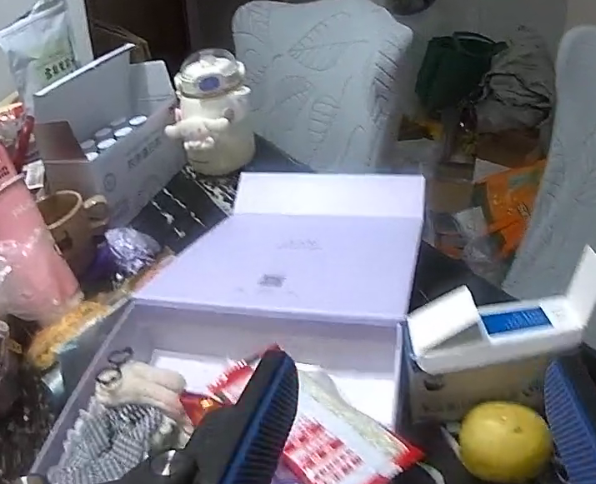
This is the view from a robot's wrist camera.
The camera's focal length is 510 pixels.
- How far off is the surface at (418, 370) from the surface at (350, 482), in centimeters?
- 9.2 centimeters
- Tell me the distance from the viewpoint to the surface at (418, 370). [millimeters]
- 306 millimeters
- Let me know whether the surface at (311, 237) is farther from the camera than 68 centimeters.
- no
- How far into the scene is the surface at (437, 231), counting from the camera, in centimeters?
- 160.0 centimeters
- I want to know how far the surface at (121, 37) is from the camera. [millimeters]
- 1068 millimeters
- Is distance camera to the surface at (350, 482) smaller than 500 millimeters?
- yes
